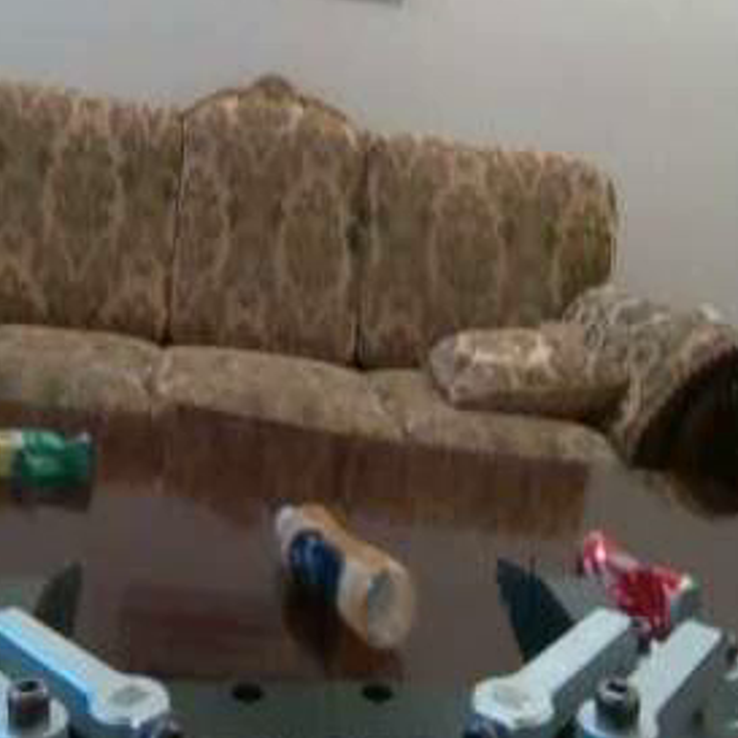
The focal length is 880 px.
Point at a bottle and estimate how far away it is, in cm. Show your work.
Location: (331, 563)
Opposite edges: (322, 598), (368, 544)
Size in the image = √((368 − 322)² + (598 − 544)²) = 71 px
True size ≈ 7.3 cm
Depth = focal length × true size / size in the image = 880 × 7.3 / 71 = 90.5 cm
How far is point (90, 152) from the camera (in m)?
2.530
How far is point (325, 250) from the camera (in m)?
2.553
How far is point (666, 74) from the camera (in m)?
2.892
